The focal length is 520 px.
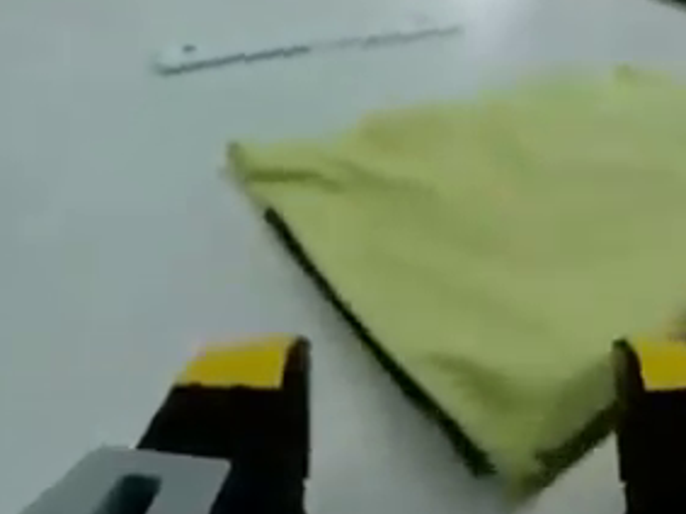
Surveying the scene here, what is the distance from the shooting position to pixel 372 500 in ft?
0.476

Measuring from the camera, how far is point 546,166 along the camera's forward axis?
268 mm

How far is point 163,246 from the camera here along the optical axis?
22.3 centimetres

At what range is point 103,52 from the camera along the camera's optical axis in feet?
1.241

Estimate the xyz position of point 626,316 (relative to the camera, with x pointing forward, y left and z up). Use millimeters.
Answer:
(188, -113, -30)

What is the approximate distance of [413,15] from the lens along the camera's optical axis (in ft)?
1.541

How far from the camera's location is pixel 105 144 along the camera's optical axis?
280mm

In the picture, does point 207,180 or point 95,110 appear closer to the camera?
point 207,180

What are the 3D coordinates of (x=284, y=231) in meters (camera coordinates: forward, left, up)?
(0.233, 0.026, 0.011)

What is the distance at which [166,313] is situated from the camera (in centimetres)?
19.5

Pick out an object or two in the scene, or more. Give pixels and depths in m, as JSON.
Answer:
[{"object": "folded garment", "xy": [536, 224], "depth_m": 0.232}, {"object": "flat strip", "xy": [309, 49], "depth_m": 0.391}]

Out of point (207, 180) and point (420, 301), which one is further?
point (207, 180)

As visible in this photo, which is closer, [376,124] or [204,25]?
[376,124]

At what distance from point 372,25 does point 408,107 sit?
0.164m

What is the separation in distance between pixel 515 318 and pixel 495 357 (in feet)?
0.078

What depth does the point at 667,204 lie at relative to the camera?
0.797 ft

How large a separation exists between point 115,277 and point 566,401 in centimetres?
18.0
